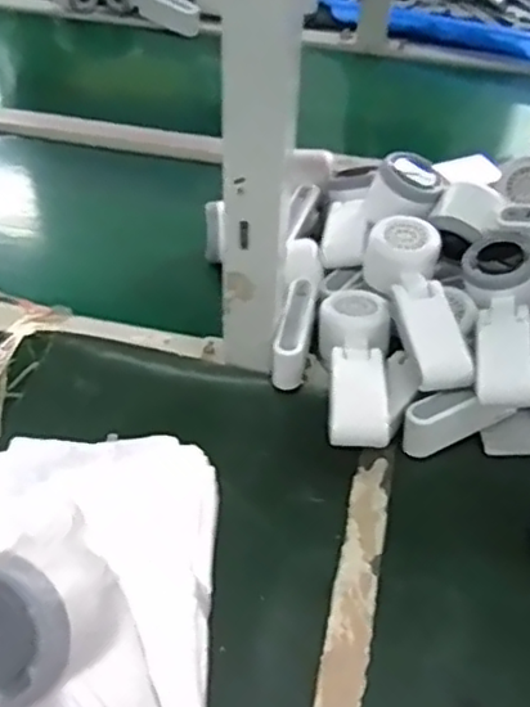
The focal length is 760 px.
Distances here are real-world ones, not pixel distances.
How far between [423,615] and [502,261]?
0.28 m

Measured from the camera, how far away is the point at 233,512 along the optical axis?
535mm

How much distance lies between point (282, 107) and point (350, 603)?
0.32m

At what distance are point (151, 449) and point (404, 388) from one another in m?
0.20

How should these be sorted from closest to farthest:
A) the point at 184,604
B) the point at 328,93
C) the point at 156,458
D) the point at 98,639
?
the point at 98,639 < the point at 184,604 < the point at 156,458 < the point at 328,93

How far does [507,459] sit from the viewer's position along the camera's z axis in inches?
22.93

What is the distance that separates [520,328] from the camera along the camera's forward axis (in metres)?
0.58

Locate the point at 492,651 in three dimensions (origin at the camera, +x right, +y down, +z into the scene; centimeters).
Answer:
(14.3, 18.8, 47.4)

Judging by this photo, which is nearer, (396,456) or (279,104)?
(279,104)

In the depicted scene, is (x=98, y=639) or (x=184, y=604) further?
(x=184, y=604)

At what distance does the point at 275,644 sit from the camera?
0.47 m

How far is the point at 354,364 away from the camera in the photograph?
0.58 meters

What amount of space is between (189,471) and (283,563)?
9.0 centimetres

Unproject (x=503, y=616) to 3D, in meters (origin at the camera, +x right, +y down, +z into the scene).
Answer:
(0.155, 0.171, 0.490)

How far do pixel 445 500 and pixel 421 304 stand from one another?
6.08 inches

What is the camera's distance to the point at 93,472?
504mm

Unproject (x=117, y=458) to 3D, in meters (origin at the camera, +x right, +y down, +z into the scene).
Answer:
(-0.101, 0.072, 0.514)

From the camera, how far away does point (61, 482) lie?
0.50 meters

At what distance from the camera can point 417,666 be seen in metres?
0.46

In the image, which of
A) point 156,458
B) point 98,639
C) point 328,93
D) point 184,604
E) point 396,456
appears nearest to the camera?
point 98,639

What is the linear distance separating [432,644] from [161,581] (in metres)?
0.18

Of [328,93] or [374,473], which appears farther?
[328,93]

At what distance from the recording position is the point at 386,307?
62.3cm
